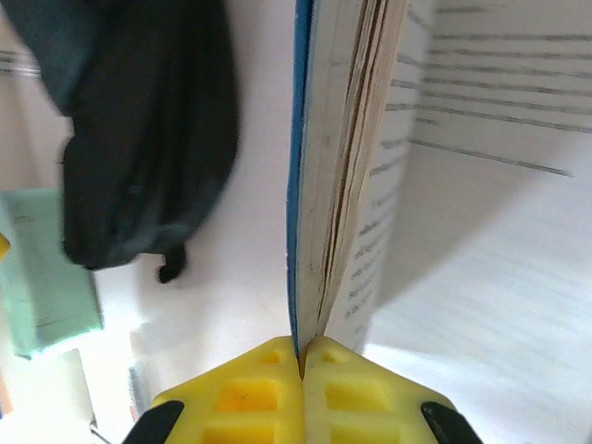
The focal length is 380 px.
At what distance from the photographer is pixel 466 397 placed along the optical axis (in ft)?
0.610

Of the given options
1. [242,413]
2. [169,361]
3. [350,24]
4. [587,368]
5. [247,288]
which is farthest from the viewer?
[169,361]

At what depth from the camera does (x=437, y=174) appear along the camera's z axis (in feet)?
0.584

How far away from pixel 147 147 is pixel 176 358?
0.265 metres

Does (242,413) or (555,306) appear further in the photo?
(555,306)

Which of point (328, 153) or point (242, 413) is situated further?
point (328, 153)

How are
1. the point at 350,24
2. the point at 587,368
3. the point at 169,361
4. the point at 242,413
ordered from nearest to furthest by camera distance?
the point at 242,413
the point at 350,24
the point at 587,368
the point at 169,361

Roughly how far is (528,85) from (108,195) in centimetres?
25.7

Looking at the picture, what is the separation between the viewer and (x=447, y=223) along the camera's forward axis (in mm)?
178

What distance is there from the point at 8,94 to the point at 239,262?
72.0 centimetres

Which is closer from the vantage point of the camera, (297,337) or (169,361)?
(297,337)

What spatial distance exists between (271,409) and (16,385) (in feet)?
2.697

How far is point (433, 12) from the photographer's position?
0.543 ft

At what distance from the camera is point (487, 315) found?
0.565 feet

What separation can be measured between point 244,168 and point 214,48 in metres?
0.081

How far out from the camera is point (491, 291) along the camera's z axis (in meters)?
0.169

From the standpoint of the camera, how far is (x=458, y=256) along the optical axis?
177 mm

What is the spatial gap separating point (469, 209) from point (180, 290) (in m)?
0.295

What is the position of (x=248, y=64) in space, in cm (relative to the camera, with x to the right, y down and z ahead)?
(-3.2, -10.5, 25.5)

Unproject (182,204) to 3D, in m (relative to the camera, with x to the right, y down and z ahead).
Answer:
(-0.080, -0.012, 0.267)

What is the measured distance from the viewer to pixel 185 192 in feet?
0.864

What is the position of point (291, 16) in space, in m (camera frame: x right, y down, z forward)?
(-0.003, -0.121, 0.222)

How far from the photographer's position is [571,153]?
0.461 ft
